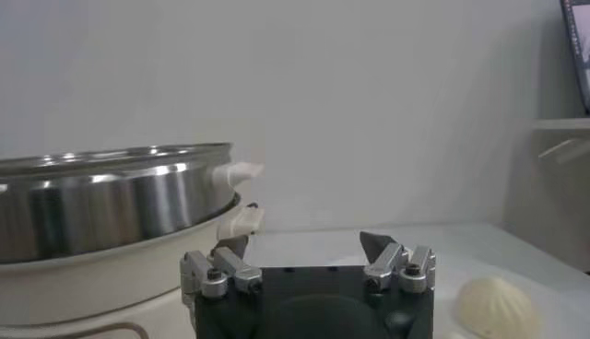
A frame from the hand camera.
What's the depth to the spot at pixel (235,154) (cm)?
66.8
Looking at this photo, is the spot at pixel (31,240) farther from the camera than the spot at pixel (436,242)? (Y/N)
N
What's the distance from my viewpoint to the spot at pixel (198,115) (cm)?
65.3
The spot at pixel (31,240) from the spot at pixel (235,154), distance (cm)?
46.1
i need the depth for the spot at pixel (280,165)
Use cm.
67.0
Say the depth of the spot at pixel (395,102). Use cm.
64.4
What is the depth value of the spot at pixel (342,28) (cm)?
62.1
